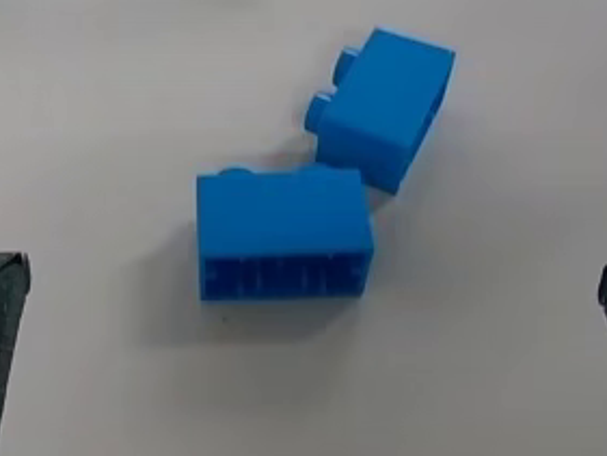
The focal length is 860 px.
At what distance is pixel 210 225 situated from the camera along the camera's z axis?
15.6cm

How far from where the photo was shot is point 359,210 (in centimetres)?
16.0

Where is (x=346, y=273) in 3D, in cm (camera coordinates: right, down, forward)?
(0.8, 0.9, 16.3)

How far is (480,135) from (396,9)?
0.046m

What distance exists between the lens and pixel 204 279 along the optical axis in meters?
0.157

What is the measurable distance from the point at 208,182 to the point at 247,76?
1.88 inches

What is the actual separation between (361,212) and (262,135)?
41 millimetres

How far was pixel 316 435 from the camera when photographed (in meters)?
0.148

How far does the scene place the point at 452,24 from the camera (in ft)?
0.708

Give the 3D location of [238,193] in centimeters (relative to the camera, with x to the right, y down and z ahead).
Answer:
(-1.2, -0.7, 16.1)

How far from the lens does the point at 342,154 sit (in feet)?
0.591

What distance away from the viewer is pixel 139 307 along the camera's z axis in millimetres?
161

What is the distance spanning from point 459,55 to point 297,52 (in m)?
0.039

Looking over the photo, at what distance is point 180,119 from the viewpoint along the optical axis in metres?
0.191

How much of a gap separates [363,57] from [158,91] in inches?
1.88

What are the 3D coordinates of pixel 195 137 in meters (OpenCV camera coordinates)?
(-0.024, -0.020, 0.188)

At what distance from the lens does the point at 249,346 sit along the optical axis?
15.8cm

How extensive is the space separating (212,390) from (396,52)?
0.085m
